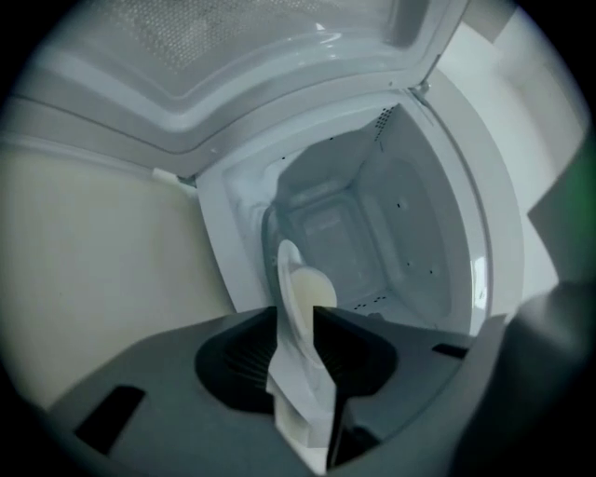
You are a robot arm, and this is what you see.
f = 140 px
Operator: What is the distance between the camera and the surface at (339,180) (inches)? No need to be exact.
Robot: 11
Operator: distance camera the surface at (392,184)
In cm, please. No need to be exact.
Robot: 17
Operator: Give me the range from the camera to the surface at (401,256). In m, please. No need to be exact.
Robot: 0.23
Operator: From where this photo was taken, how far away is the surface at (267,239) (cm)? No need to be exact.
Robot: 15
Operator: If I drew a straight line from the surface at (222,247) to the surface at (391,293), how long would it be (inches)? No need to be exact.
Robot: 14
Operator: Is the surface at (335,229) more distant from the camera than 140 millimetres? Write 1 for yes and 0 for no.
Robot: 1
